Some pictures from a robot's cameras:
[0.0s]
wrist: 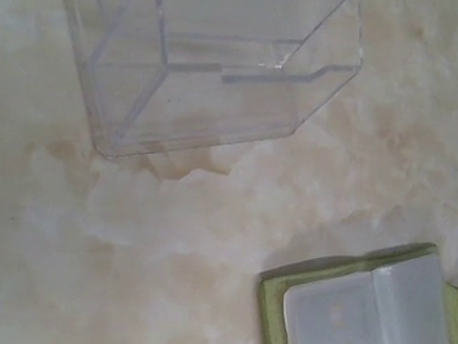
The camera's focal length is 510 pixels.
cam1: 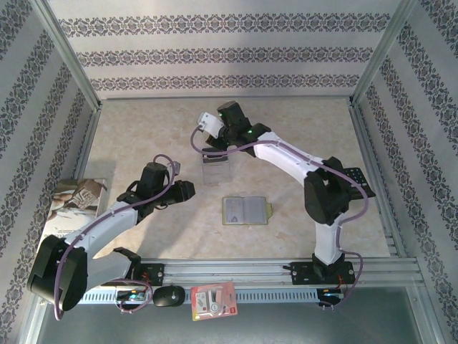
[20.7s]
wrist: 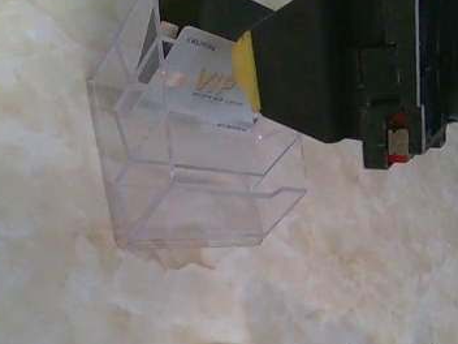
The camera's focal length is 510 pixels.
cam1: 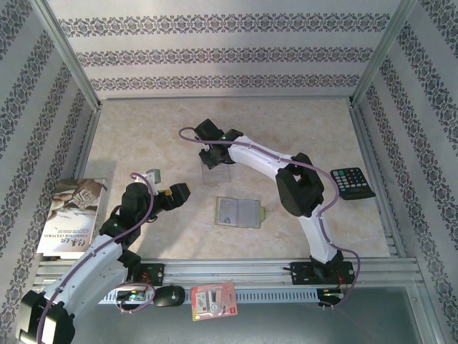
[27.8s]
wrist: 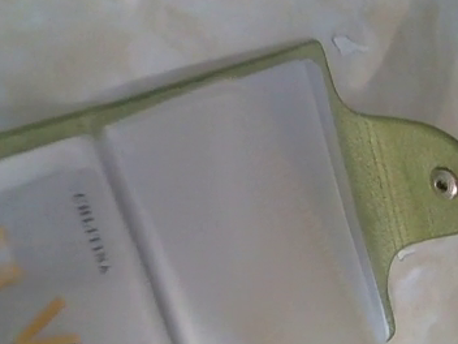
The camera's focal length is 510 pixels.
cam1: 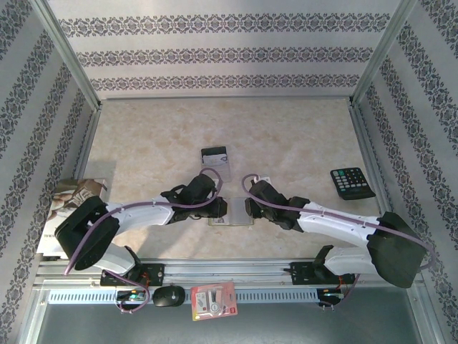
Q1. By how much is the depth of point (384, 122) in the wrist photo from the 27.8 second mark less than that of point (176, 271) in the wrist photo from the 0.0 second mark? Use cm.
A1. 2.7

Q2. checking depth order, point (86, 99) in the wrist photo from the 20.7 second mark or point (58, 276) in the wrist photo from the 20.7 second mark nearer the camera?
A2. point (58, 276) in the wrist photo from the 20.7 second mark

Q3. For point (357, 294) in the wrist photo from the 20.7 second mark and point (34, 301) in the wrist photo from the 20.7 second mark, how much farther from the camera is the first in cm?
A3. 17.3

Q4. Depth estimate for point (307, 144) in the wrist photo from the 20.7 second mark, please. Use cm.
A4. 41.1

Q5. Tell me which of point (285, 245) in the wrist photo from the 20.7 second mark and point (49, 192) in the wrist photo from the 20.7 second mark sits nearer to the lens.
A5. point (49, 192) in the wrist photo from the 20.7 second mark

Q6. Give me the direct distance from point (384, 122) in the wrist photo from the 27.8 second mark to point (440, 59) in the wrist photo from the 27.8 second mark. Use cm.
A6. 5.6

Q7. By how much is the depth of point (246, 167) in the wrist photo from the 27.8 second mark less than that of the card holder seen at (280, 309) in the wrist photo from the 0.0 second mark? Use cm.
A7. 8.6

